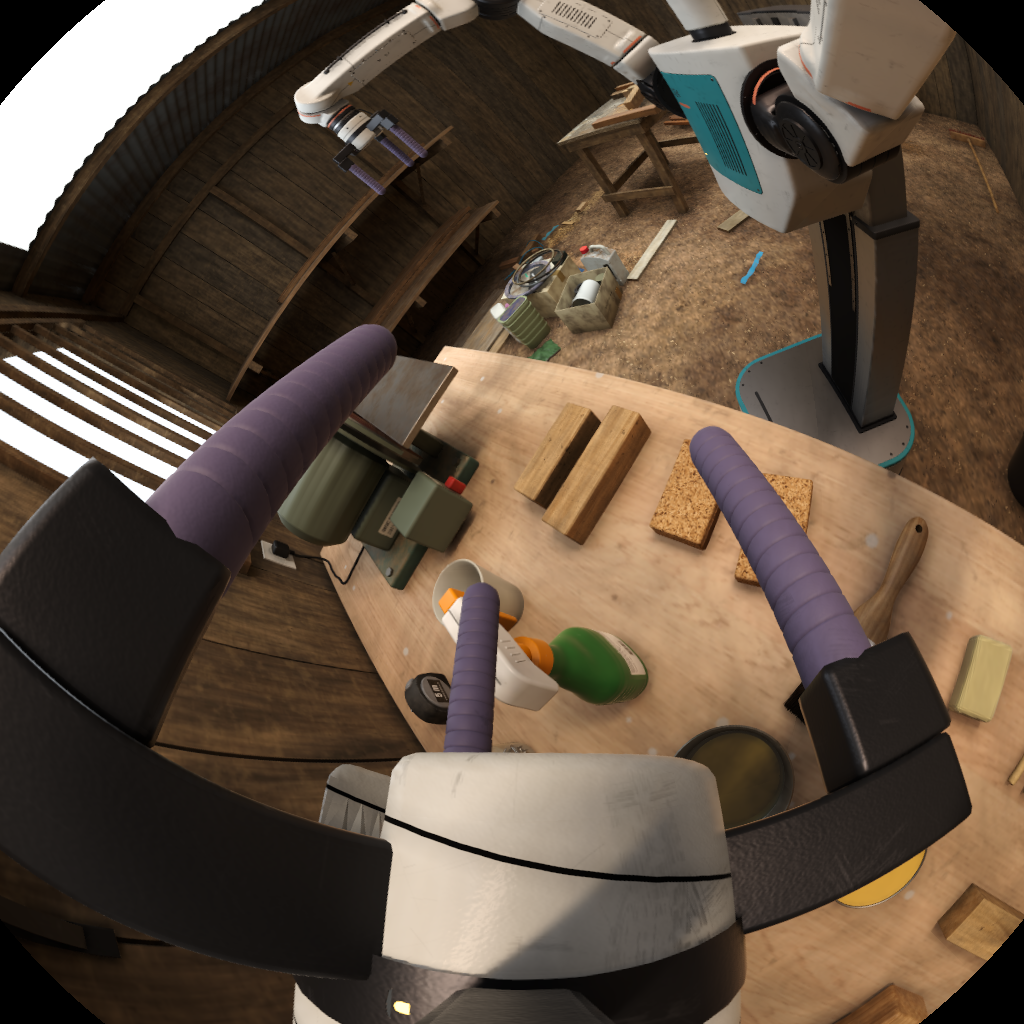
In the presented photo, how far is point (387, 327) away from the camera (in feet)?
7.870

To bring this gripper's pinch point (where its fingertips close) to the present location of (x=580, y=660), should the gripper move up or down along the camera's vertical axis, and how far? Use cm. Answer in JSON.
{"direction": "down", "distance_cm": 13.2}

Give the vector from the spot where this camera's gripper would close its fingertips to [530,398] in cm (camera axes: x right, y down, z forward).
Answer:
(2.6, -17.4, 49.7)

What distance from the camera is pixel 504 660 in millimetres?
222

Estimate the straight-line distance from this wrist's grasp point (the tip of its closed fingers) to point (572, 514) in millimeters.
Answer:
315

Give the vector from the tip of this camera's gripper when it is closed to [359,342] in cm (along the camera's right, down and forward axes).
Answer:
(-4.2, -2.7, -5.3)

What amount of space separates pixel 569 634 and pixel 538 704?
4.23 inches

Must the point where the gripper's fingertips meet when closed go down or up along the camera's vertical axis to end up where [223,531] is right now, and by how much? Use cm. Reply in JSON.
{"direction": "down", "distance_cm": 1.7}

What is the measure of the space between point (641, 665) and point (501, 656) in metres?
0.203

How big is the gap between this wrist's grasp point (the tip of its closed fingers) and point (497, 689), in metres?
0.144

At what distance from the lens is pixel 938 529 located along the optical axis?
21.8 centimetres

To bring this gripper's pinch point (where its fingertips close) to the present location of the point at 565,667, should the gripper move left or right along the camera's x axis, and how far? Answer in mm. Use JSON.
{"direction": "right", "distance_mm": 36}

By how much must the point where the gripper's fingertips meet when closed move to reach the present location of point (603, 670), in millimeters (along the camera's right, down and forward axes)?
(71, 145, 161)

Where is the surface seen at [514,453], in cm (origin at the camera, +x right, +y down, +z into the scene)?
(0.4, -9.1, 61.2)

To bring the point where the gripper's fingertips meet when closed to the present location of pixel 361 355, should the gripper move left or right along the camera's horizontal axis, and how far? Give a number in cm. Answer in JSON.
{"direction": "left", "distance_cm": 4.1}

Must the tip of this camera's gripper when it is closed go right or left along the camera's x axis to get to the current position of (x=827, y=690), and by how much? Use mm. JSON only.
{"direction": "right", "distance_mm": 52}

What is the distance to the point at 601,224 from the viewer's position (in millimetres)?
2290

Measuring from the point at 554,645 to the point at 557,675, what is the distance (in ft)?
0.081

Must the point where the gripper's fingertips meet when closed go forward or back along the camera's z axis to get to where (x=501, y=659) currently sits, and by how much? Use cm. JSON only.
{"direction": "forward", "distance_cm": 8.3}

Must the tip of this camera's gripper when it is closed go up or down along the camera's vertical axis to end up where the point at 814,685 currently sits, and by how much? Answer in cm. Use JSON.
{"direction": "down", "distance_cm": 4.8}
